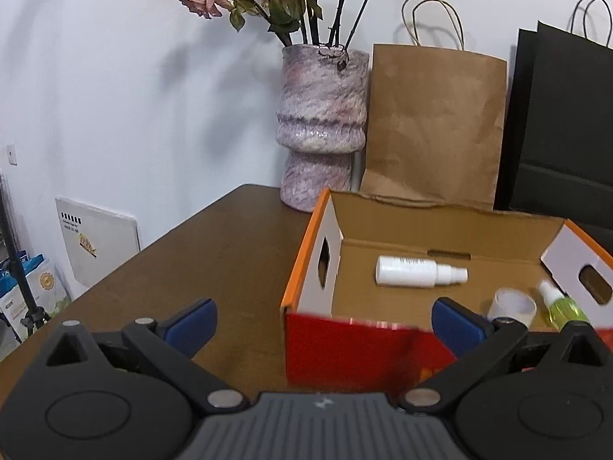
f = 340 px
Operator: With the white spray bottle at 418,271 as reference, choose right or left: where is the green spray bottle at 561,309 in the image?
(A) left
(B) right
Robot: B
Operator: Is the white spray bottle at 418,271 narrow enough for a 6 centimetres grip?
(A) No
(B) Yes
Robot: B
